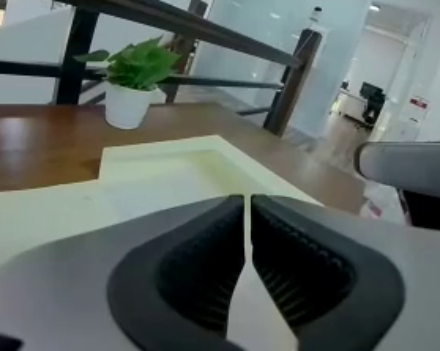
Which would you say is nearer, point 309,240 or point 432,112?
point 309,240

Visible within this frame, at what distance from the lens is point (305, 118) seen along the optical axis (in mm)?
3517

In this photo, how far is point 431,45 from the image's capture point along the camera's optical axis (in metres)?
2.057

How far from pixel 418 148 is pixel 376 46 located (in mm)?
5245

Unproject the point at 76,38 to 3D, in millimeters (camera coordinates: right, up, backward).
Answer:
(-344, 285, -447)

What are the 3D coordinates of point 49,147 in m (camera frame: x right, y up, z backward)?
(-0.276, 0.027, -0.357)

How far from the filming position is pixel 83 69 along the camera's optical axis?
0.507 m

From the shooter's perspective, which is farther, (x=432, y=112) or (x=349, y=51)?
(x=349, y=51)

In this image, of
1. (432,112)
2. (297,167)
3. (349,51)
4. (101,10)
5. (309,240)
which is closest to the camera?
(309,240)

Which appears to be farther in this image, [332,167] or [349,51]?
[349,51]

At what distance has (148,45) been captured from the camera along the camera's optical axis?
1.335ft

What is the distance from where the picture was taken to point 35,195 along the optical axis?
0.277 metres

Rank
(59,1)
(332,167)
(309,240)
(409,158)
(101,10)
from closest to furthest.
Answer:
(309,240)
(409,158)
(59,1)
(101,10)
(332,167)

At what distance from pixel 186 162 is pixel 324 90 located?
344.2cm

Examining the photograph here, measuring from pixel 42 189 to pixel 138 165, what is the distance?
0.138m

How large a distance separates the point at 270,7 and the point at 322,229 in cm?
433.1

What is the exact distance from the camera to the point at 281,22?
10.647 ft

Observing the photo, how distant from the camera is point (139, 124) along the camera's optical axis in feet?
1.753

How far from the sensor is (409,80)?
2.374 meters

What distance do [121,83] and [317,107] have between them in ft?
11.418

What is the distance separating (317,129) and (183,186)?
3.493 metres

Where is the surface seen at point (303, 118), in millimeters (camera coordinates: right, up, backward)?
(1306, 834, -3526)

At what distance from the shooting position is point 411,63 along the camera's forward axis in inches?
93.70
